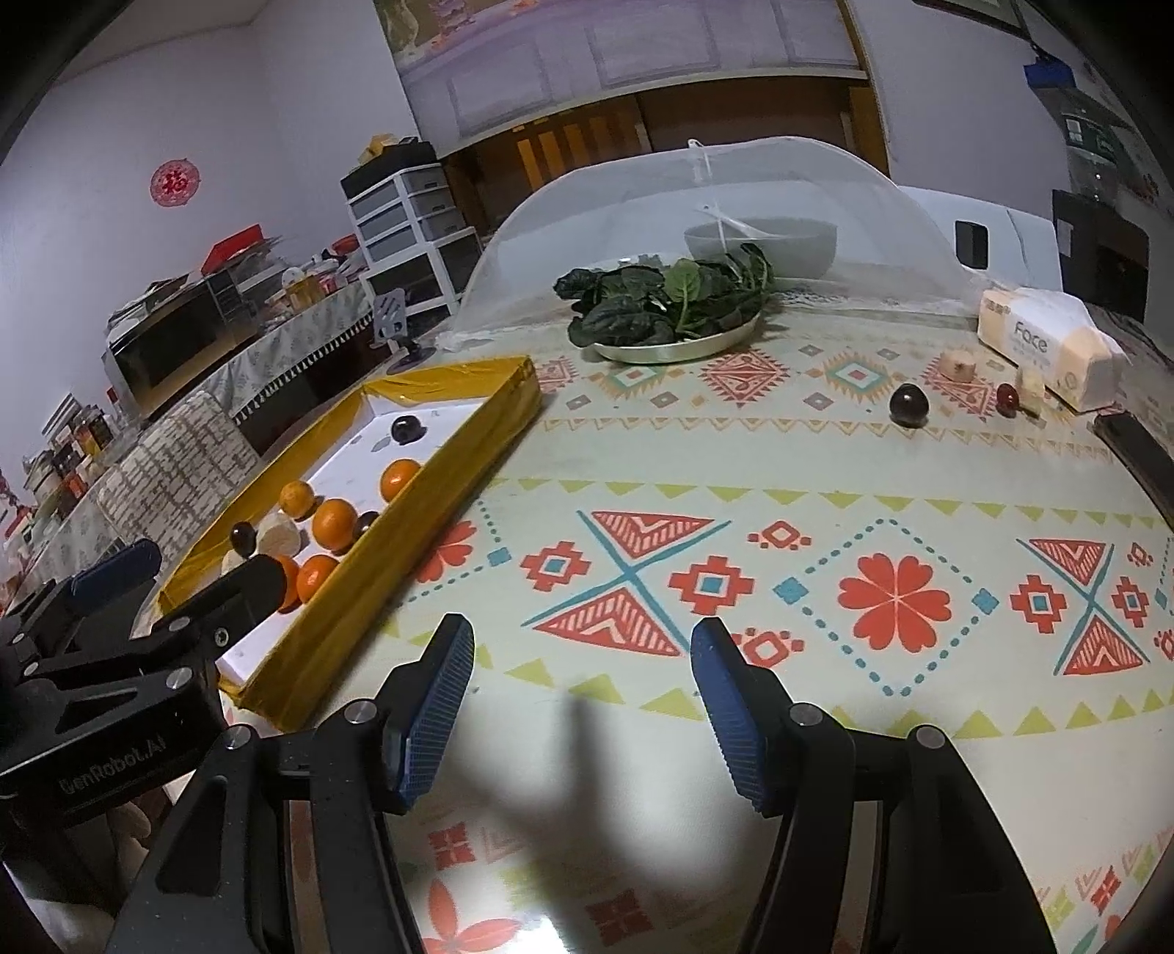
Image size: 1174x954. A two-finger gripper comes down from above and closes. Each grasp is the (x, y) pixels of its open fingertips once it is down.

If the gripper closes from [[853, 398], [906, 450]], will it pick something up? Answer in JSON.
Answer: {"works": false, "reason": "misses"}

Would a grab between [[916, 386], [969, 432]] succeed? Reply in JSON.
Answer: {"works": false, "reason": "misses"}

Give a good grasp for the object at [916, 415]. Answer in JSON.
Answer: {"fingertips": [[874, 407], [941, 424]]}

